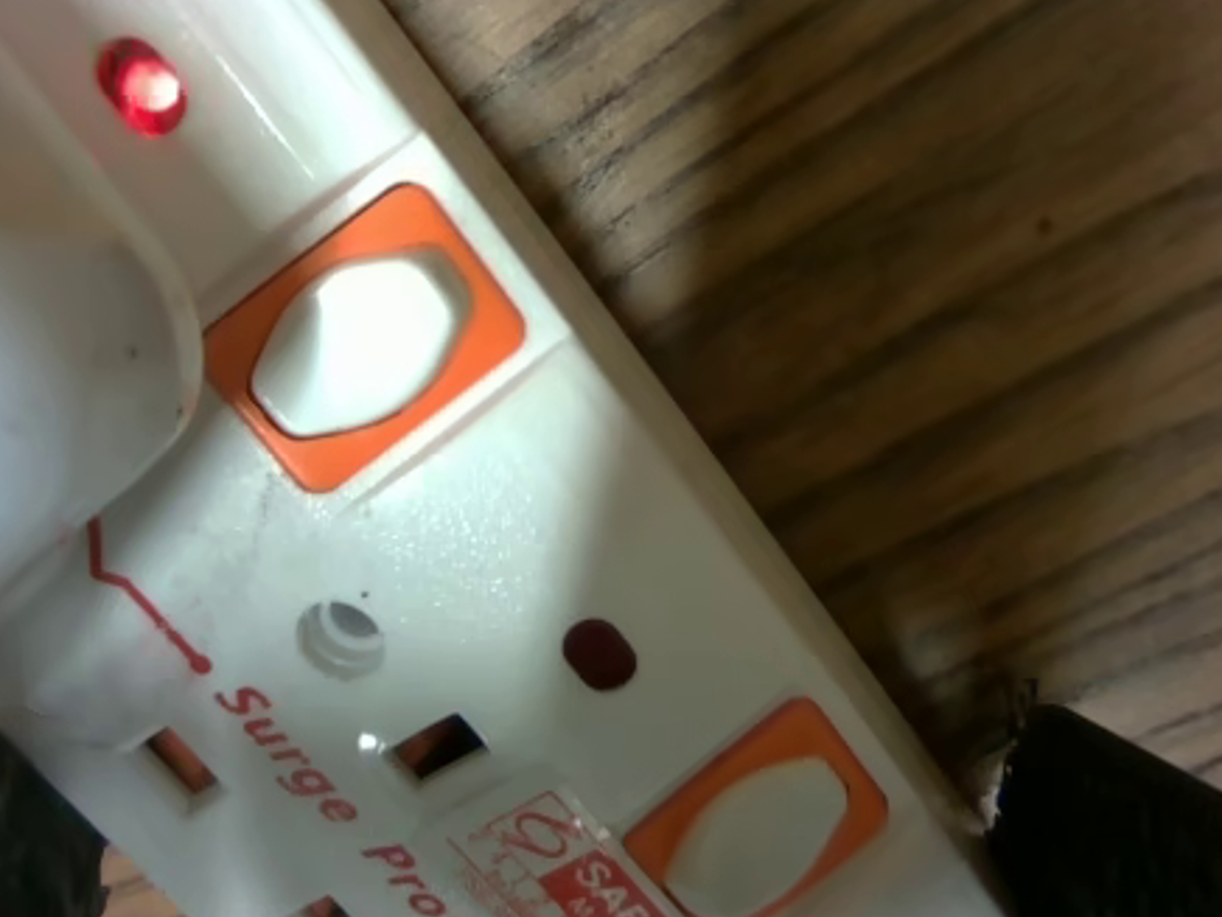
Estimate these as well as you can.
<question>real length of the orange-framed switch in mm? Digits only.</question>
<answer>22</answer>
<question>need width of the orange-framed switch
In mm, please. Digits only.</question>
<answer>15</answer>
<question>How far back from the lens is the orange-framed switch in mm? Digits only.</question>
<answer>69</answer>
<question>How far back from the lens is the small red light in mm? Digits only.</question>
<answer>64</answer>
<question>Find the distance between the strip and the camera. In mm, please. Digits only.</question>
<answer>76</answer>
